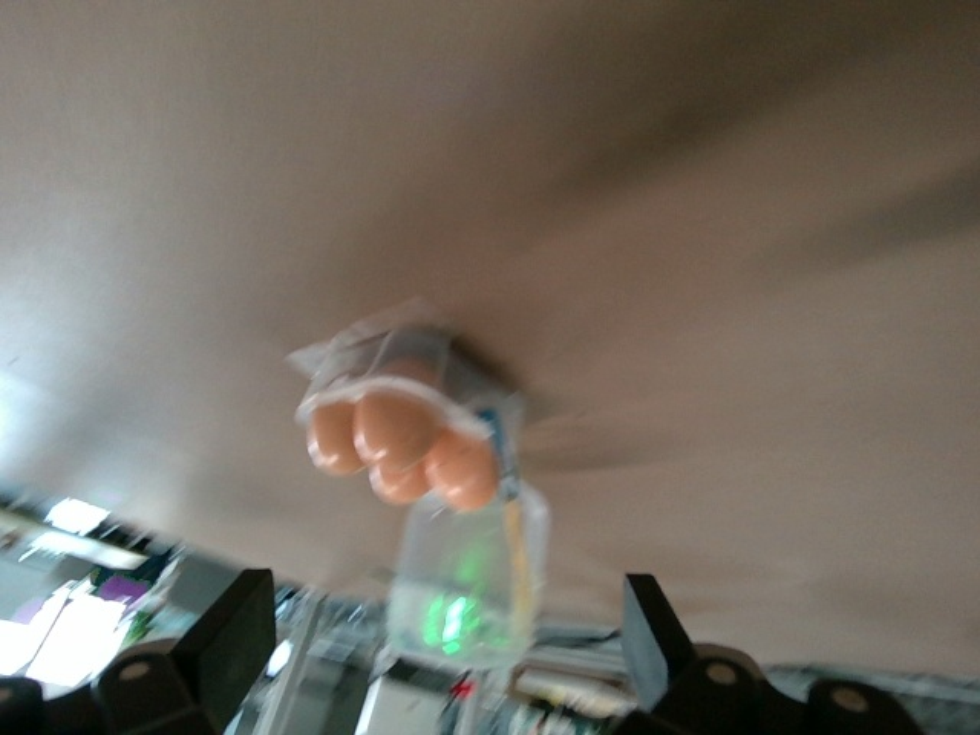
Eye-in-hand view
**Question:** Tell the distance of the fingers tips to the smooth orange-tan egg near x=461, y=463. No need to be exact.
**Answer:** 140 mm, roughly.

